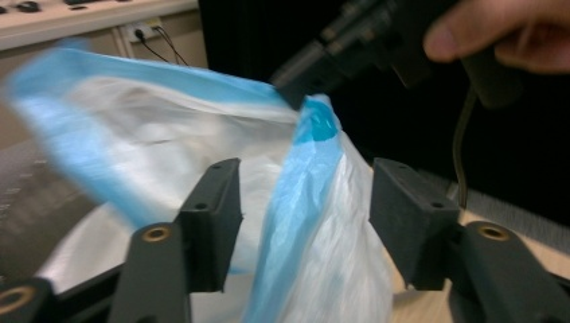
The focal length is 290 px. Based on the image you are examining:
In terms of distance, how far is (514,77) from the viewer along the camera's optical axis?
18.8 cm

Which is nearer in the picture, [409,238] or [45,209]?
[409,238]

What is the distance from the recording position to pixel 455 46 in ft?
0.440

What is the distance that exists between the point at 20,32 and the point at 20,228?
0.798 metres

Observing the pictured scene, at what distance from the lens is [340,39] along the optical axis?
17.0 centimetres

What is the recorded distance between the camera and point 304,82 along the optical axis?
0.578ft

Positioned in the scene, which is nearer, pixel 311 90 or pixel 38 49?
pixel 311 90

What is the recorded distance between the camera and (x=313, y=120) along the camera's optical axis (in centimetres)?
17.1

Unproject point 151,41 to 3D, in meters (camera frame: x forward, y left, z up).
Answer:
(1.391, 0.635, 0.577)

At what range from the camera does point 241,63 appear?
1429 millimetres

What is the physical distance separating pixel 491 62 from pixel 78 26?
144.2 cm

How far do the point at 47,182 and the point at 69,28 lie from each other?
0.795 metres

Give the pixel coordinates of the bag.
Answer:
(301, 222)

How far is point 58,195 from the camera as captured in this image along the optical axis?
1.393 meters

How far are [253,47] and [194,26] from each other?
15.63 inches

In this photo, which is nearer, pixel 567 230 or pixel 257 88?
pixel 257 88

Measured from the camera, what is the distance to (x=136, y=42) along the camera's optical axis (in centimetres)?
135.3

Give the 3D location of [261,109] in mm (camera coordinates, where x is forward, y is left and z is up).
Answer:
(183, 14, 32)
